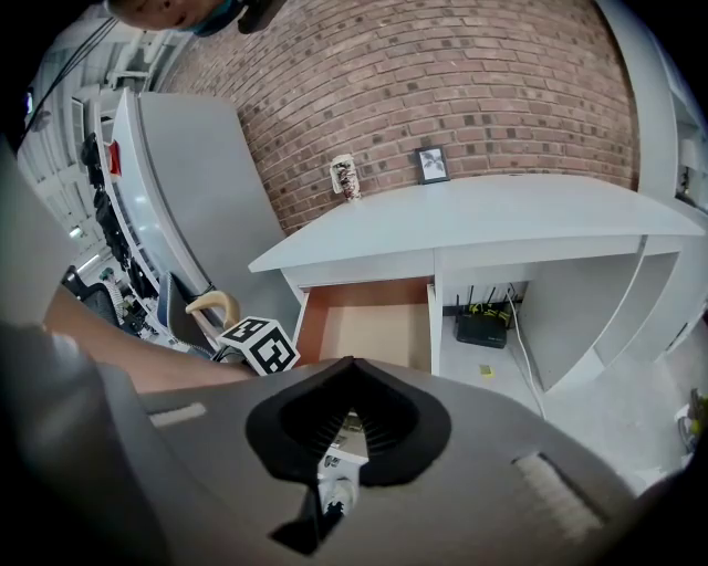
What is the range offset of the spot at pixel 316,169 behind the white bench at pixel 466,220, in centimeters? Roughly is fine.
=> 50
From the viewpoint of this shot, is the spot at pixel 243,186 under 140 centimeters away? Yes or no?
=> Yes.
So how far away from us is the spot at pixel 453,231 in this picture, in centimeters? Roughly is fine.
=> 18
If I'm looking through this camera, how far away is the spot at pixel 336,130, in centimeters? Roughly is fine.
=> 57
The spot at pixel 322,266 or the spot at pixel 358,207, farther from camera?
=> spot at pixel 358,207
Say the depth of the spot at pixel 333,364. (in centimeters) Roughly is fine.
=> 9
